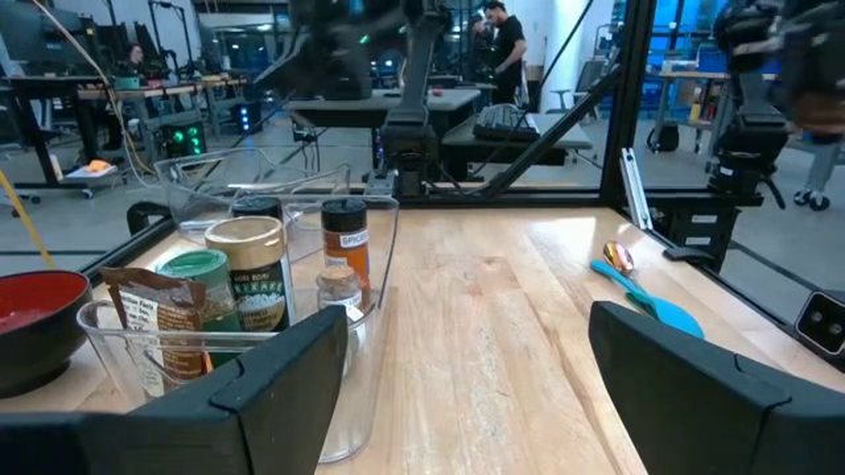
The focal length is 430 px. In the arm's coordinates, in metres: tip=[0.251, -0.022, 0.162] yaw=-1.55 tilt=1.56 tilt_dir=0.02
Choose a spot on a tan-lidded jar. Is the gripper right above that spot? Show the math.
Tan-lidded jar: pixel (251, 238)
Where the gripper would land: below the image
Error right in the image ≈ -0.148 m
Error up in the image ≈ 0.222 m
Image right, in the arm's axes = (cos(yaw), sin(yaw)) = (cos(-1.55), sin(-1.55)) = (0.021, -1.000)
Image up, in the arm's axes = (-sin(yaw), cos(yaw)) = (1.000, 0.021)
Move = error right × image right + error up × image up = -0.148 × (0.021, -1.000) + 0.222 × (1.000, 0.021) = (0.219, 0.153) m
Target = tip + move = (0.251, -0.022) + (0.219, 0.153) = (0.470, 0.131) m
Distance to move = √(0.219² + 0.153²) = 0.267 m
Lined up (within 0.02 m)? 0.267 ≥ 0.02, so no
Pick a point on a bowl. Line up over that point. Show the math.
Bowl: pixel (45, 296)
Where the gripper would land: below the image
Error right in the image ≈ -0.339 m
Error up in the image ≈ 0.230 m
Image right, in the arm's axes = (cos(yaw), sin(yaw)) = (cos(-1.55), sin(-1.55)) = (0.021, -1.000)
Image up, in the arm's axes = (-sin(yaw), cos(yaw)) = (1.000, 0.021)
Move = error right × image right + error up × image up = -0.339 × (0.021, -1.000) + 0.230 × (1.000, 0.021) = (0.223, 0.344) m
Target = tip + move = (0.251, -0.022) + (0.223, 0.344) = (0.474, 0.322) m
Distance to move = √(0.223² + 0.344²) = 0.410 m
Lined up before moving (within 0.02 m)? 0.410 ≥ 0.02, so no
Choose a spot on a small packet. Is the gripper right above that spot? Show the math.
Small packet: pixel (160, 301)
Where the gripper would land: below the image
Error right in the image ≈ -0.164 m
Error up in the image ≈ 0.122 m
Image right, in the arm's axes = (cos(yaw), sin(yaw)) = (cos(-1.55), sin(-1.55)) = (0.021, -1.000)
Image up, in the arm's axes = (-sin(yaw), cos(yaw)) = (1.000, 0.021)
Move = error right × image right + error up × image up = -0.164 × (0.021, -1.000) + 0.122 × (1.000, 0.021) = (0.119, 0.167) m
Target = tip + move = (0.251, -0.022) + (0.119, 0.167) = (0.370, 0.145) m
Distance to move = √(0.119² + 0.167²) = 0.205 m
Lined up (within 0.02 m)? 0.205 ≥ 0.02, so no
